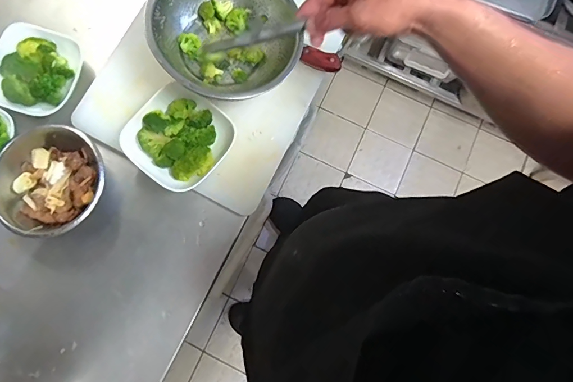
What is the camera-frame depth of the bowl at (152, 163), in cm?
61.5
